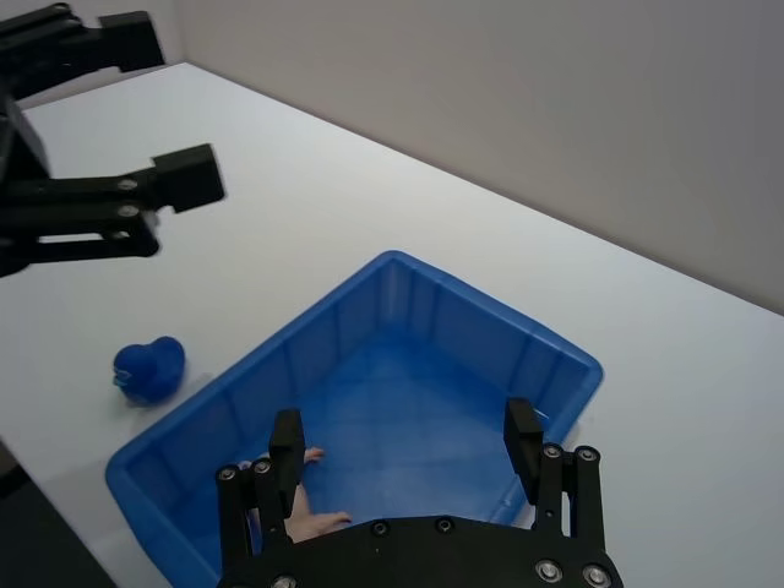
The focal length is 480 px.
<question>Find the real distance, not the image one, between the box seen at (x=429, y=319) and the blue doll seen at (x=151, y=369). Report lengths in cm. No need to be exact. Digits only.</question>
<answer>21</answer>
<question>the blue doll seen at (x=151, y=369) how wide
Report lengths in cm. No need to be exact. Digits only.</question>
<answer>5</answer>
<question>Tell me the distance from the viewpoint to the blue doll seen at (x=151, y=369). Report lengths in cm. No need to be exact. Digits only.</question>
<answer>34</answer>
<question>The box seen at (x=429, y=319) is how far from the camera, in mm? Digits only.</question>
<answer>380</answer>
